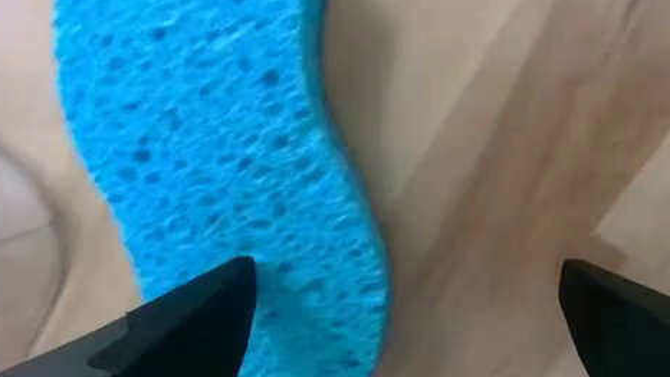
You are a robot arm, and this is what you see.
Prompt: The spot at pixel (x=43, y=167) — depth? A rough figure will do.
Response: Approx. 14 cm

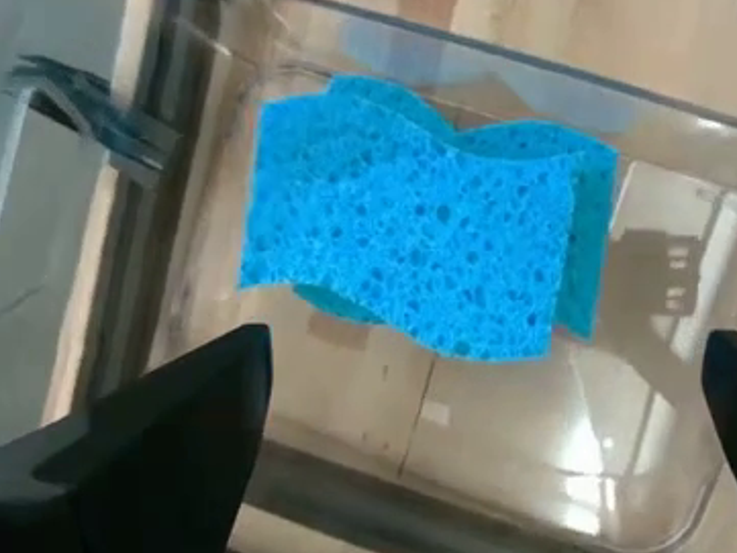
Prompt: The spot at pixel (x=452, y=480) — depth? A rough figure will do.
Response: Approx. 26 cm

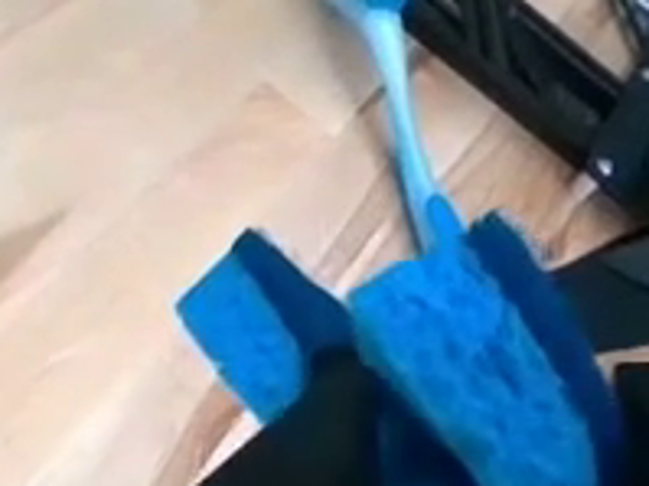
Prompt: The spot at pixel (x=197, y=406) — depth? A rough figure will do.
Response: Approx. 41 cm

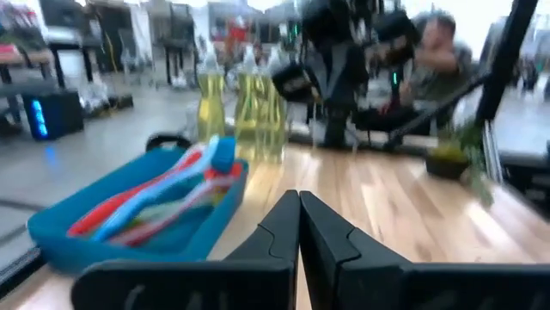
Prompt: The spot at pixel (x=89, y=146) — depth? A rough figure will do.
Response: Approx. 291 cm

